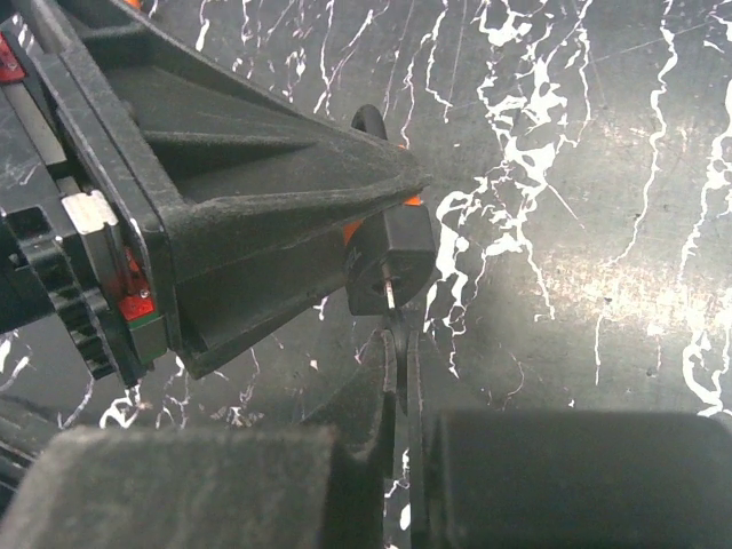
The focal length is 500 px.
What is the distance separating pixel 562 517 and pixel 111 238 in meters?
0.093

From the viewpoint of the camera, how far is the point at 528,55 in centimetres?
27.8

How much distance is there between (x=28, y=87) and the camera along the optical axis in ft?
0.435

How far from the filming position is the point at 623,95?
25.4 cm

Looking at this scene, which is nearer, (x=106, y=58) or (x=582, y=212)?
(x=106, y=58)

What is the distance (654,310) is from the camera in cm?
23.1

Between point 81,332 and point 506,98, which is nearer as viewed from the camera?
point 81,332

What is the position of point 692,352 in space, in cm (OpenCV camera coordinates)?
(15.6, 3.8, 22.2)

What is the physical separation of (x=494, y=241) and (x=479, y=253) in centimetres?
1.0

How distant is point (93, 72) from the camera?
10.7 cm

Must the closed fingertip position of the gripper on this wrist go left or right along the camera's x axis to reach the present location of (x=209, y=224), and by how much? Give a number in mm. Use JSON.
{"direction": "left", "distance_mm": 37}

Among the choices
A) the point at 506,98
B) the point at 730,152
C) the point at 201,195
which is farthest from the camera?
the point at 506,98

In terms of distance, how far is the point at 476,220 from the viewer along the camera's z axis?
274 millimetres

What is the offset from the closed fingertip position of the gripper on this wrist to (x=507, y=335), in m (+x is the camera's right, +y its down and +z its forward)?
(0.069, 0.013, 0.108)

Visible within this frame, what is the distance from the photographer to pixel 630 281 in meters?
0.238

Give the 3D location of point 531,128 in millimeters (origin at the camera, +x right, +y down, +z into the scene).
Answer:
(93, -82, 271)

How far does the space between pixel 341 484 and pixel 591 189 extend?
0.251m

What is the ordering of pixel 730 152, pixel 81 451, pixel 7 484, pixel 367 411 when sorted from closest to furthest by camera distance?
pixel 81 451 < pixel 367 411 < pixel 730 152 < pixel 7 484

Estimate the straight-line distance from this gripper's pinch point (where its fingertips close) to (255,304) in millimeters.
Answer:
46

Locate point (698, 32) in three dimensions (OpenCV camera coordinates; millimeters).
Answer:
(175, -128, 244)

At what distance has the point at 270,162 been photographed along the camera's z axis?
131 mm

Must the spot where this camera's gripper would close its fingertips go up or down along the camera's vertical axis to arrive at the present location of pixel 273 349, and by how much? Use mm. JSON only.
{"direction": "down", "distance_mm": 27}

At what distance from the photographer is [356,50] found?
0.324m

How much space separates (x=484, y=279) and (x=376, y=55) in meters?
0.162

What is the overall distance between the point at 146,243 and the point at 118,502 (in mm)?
70

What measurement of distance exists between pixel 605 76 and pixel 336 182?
8.03 inches

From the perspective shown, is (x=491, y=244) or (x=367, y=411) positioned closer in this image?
(x=367, y=411)
